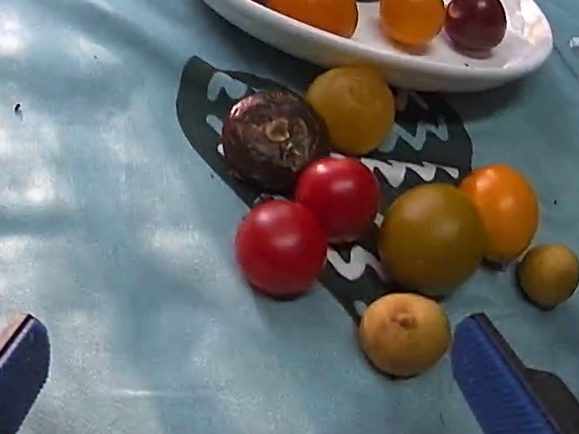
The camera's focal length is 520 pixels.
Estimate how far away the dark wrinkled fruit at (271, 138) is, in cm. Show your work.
Physical size ≈ 4.1 cm
Opposite edges: (235, 177), (305, 102)
Size in the image = √((305 - 235)² + (177 - 102)²) = 103 px
Distance = focal length · physical size / size in the image = 520 · 4.1 / 103 = 20.7 cm
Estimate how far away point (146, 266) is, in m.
0.170
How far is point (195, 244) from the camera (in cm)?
17.9
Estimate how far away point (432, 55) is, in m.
0.279
